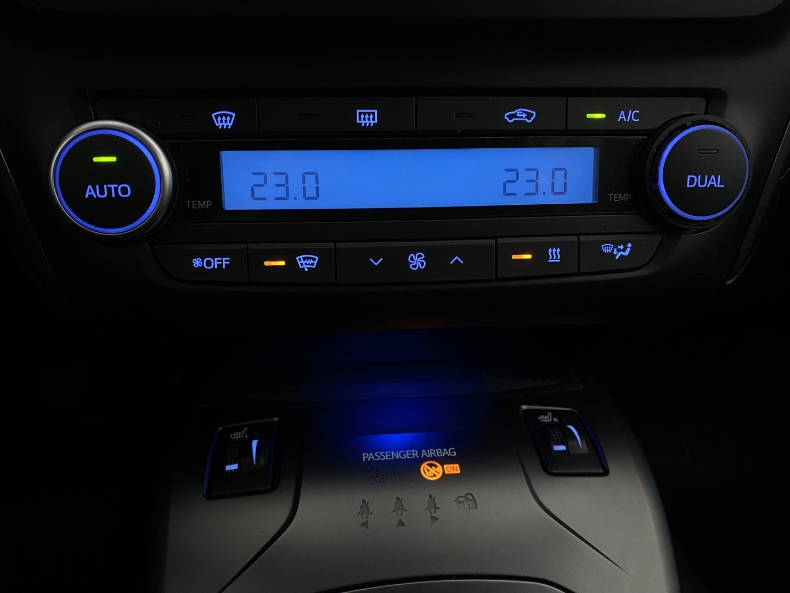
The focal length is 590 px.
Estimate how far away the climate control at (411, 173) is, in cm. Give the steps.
Edge pixels: (155, 207), (750, 173)
True size: about 20.3 cm
Apparent size = sqrt((750 - 155)^2 + (207 - 173)^2) = 596 px
Distance from the camera = focal length * true size / apparent size = 590 * 20.3 / 596 = 20.1 cm
